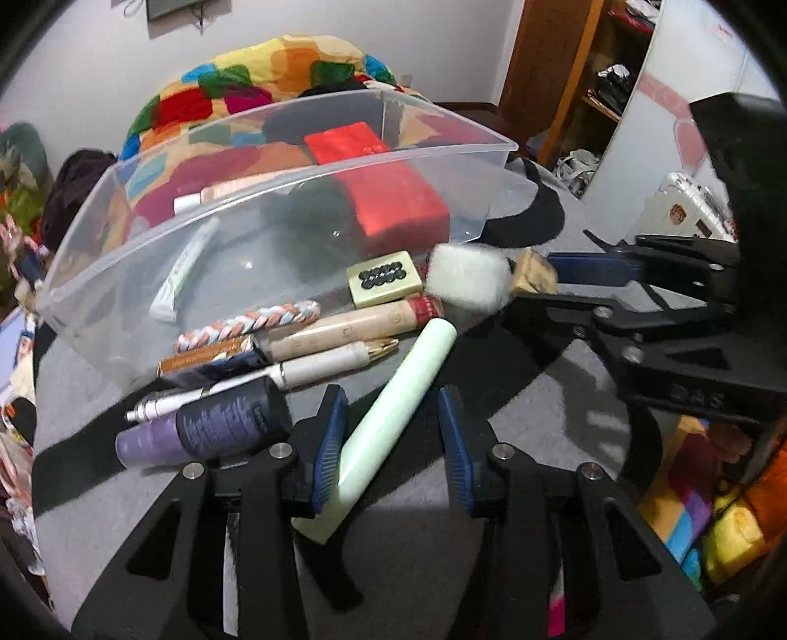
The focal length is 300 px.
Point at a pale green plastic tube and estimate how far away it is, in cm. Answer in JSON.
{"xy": [364, 452], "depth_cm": 9.9}
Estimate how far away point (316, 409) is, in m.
0.123
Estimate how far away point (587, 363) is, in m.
0.141
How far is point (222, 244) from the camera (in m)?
0.105
